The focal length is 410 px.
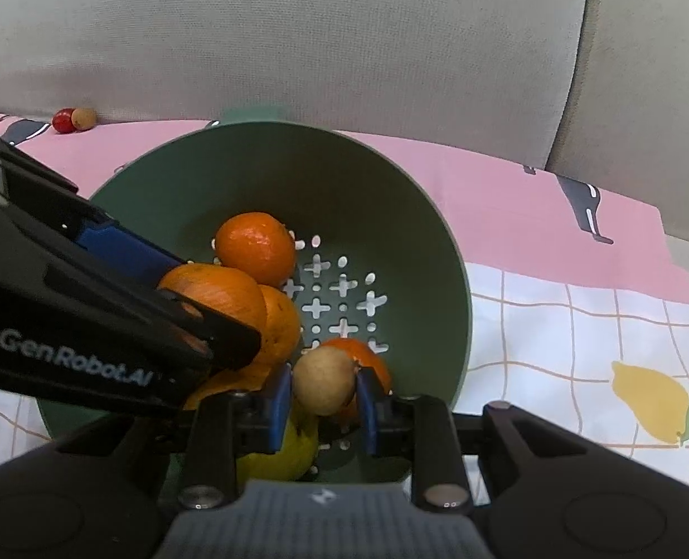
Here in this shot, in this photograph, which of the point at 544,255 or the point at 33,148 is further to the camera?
the point at 33,148

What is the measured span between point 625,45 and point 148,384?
39.4 cm

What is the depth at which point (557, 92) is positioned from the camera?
0.290m

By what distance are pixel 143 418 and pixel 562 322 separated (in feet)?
0.765

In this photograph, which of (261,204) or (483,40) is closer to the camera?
(261,204)

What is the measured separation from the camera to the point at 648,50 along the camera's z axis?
24.7 centimetres

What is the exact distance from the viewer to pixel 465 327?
0.498 ft

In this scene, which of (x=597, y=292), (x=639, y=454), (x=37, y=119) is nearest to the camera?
(x=639, y=454)

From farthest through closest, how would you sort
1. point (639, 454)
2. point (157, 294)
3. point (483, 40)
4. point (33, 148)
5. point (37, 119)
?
point (37, 119) → point (33, 148) → point (483, 40) → point (639, 454) → point (157, 294)

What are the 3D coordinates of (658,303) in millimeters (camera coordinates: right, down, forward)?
(222, 17, 235)

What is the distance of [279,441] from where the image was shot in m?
0.094

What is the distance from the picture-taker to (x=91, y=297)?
0.069 m

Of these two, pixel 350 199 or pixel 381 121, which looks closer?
pixel 350 199

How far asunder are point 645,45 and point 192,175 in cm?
37.1

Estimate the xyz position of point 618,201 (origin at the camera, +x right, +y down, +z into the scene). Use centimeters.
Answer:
(24.5, -6.8, 31.1)

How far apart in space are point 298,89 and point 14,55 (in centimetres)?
36.7

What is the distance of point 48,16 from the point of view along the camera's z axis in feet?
0.977

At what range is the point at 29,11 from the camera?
294 mm

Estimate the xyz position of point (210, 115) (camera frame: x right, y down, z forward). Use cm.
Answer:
(-12.2, -15.2, 35.2)

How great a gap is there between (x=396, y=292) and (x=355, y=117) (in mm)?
185

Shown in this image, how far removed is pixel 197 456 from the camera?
0.223 feet

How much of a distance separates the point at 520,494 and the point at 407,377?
0.419 feet

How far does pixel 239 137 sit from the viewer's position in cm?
20.5
